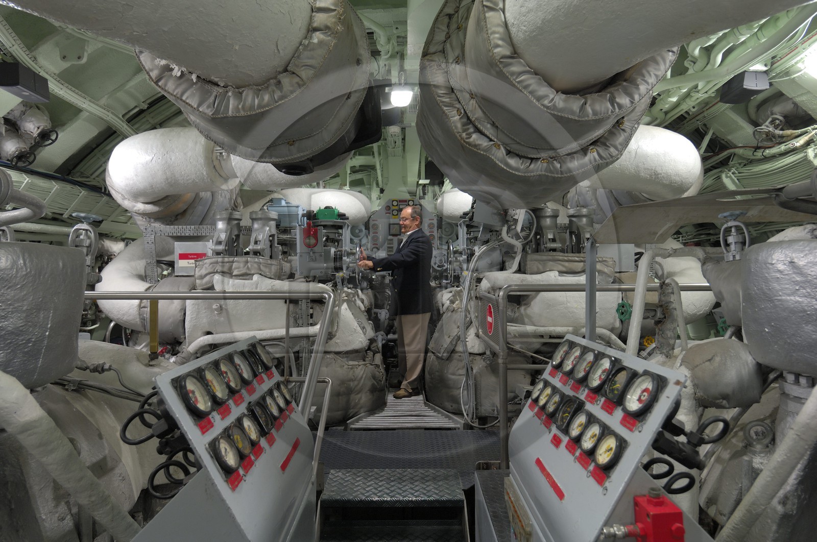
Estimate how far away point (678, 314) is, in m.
2.382
